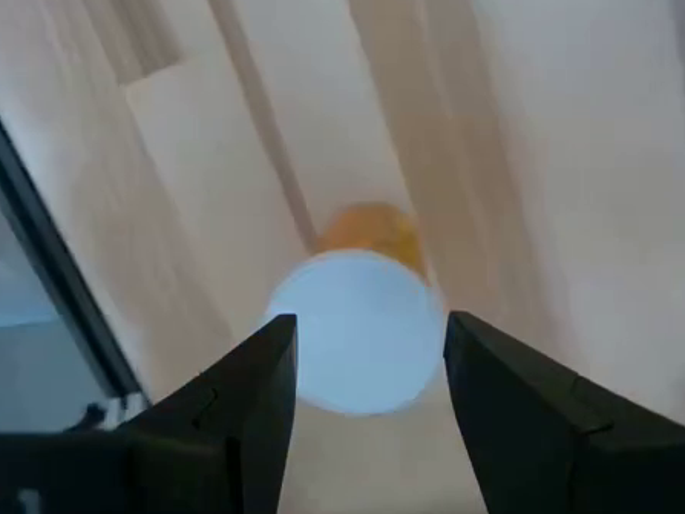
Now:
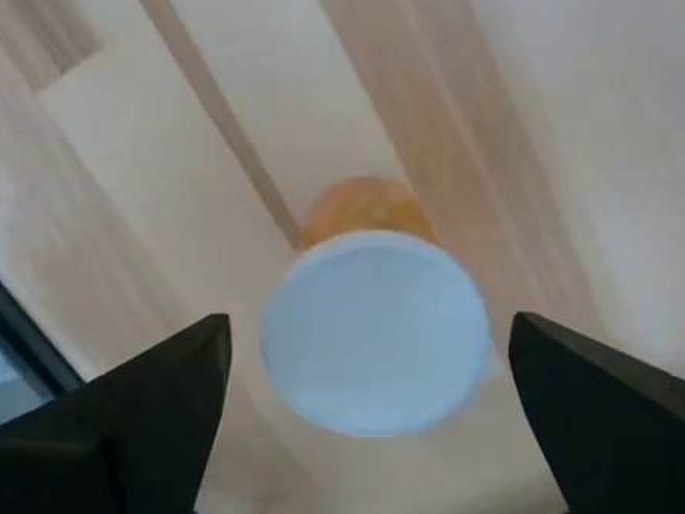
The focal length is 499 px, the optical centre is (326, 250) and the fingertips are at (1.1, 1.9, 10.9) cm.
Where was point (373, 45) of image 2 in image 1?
[401, 93]
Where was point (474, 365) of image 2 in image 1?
[426, 375]
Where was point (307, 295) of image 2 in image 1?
[305, 293]
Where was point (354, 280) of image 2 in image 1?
[344, 287]
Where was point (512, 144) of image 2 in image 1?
[504, 193]
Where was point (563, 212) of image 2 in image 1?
[539, 260]
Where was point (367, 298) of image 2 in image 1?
[351, 303]
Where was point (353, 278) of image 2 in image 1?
[343, 286]
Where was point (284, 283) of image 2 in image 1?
[291, 280]
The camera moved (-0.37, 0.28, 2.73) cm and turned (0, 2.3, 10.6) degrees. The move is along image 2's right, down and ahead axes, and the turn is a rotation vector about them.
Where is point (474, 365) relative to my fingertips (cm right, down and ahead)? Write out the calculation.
Same point in image 1: (426, 375)
Lens distortion: small
With the camera's turn undone = (426, 375) rotated by (0, -2.3, -10.6) degrees = (426, 355)
Disparity in x = 426 - 474 = -48 px
Pixels from centre = 426 - 326 = 100 px
Depth = (focal length * move right - pixels from centre * move ahead) / disparity = (499 * (-0.37) - 100 * 2.73) / (-48) = (-184.63 - 273) / (-48) = -457.63 / (-48) = 9.5 cm
Right of the camera = (x - centre x) * depth / focal length = (474 - 326) * 9.5 / 499 = 2.8 cm
Down from the camera = (y - centre y) * depth / focal length = (365 - 250) * 9.5 / 499 = 2.2 cm
Offset = (right, down, depth) - fingertips = (2.8, 2.2, 9.5) - (1.1, 1.9, 10.9) = (1.7, 0.3, -1.4) cm
Is that point where the fingertips would close? yes
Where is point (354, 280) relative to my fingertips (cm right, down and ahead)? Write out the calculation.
Same point in image 1: (344, 287)
Lens distortion: small
With the camera's turn undone = (344, 287) rotated by (0, -2.3, -10.6) degrees = (331, 285)
Disparity in x = 331 - 354 = -23 px
Pixels from centre = 331 - 326 = 5 px
Depth = (focal length * move right - pixels from centre * move ahead) / disparity = (499 * (-0.37) - 5 * 2.73) / (-23) = (-184.63 - 13.65) / (-23) = -198.28 / (-23) = 8.6 cm
Right of the camera = (x - centre x) * depth / focal length = (354 - 326) * 8.6 / 499 = 0.5 cm
Down from the camera = (y - centre y) * depth / focal length = (280 - 250) * 8.6 / 499 = 0.5 cm
Offset = (right, down, depth) - fingertips = (0.5, 0.5, 8.6) - (1.1, 1.9, 10.9) = (-0.6, -1.4, -2.3) cm
Is that point where the fingertips would close? no
